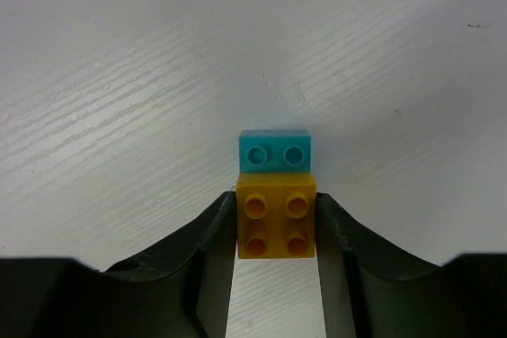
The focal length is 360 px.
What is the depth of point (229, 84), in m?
0.166
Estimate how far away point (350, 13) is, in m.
0.161
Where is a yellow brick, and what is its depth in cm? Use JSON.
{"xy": [275, 202], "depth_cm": 13.7}
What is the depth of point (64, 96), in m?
0.164
